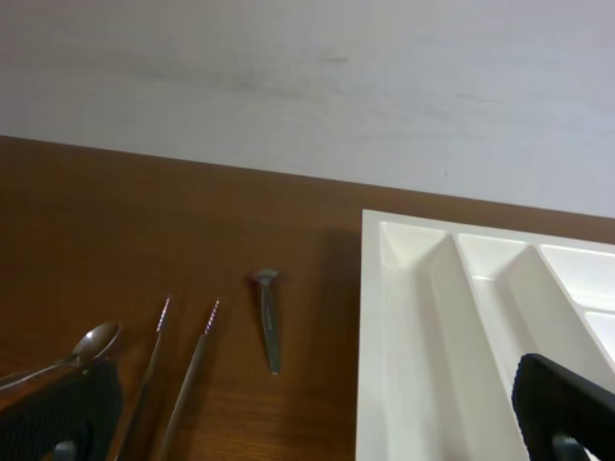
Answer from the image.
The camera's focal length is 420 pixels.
Q1. Where should a text box go to avoid covering the spoon seen at (98,339), right or left?
A1. right

Q2. Assuming grippers parked at each side edge of the image and the closer one picks things up, will the right gripper pick up the spoon seen at (98,339)?
A2. no

